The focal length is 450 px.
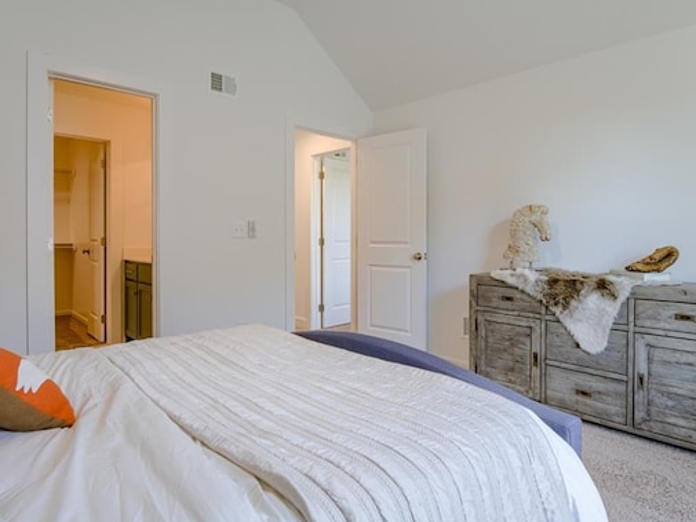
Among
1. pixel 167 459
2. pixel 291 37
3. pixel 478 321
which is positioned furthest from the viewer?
pixel 291 37

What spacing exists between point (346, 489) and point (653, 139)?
2832 mm

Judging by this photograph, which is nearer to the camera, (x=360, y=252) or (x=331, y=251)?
(x=360, y=252)

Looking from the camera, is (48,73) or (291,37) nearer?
(48,73)

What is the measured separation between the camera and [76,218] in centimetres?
569

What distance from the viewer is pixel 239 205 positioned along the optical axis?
3.30 metres

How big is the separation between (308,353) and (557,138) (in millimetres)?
2447

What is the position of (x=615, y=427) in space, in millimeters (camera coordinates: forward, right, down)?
(2351, 1445, 899)

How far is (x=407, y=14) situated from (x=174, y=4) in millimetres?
1569

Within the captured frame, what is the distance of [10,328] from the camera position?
2.46 meters

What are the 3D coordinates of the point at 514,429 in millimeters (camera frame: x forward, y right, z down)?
(987, 374, 375)

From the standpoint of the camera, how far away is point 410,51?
3.48 meters

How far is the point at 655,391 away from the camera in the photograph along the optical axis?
219cm

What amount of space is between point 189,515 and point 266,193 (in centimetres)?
295

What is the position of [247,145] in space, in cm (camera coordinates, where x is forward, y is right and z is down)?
(333, -73, -85)

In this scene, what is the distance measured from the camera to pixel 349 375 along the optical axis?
131cm

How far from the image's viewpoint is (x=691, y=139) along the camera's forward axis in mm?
2446

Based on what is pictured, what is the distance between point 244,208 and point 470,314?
5.85 feet

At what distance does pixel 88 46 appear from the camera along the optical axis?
2651mm

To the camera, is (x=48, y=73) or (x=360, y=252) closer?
(x=48, y=73)

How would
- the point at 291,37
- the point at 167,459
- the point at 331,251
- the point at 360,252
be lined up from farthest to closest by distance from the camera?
the point at 331,251, the point at 360,252, the point at 291,37, the point at 167,459

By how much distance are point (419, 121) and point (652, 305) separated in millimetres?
2429

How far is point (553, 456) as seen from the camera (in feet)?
3.32
